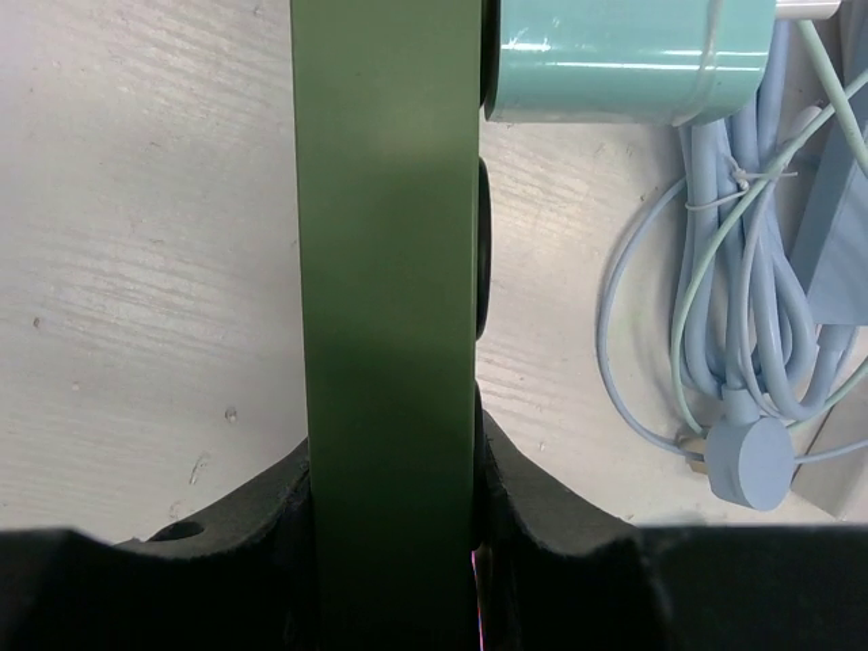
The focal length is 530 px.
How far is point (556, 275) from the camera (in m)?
0.194
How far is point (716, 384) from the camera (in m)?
0.206
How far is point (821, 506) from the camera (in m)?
0.243
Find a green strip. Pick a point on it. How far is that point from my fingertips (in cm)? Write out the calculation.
Where the fingertips would meet: pixel (413, 417), depth ≈ 14.8 cm
Green strip: pixel (387, 68), depth ≈ 7.6 cm
Forward = object depth - fingertip depth = 7.6 - 14.8 = -7.2 cm
Right of the fingertips ≈ 0.0 cm
Down from the fingertips ≈ -6.2 cm
Straight-line distance = √(forward² + right² + down²) = √((-7.2)² + 0.0² + (-6.2)²) = 9.5 cm
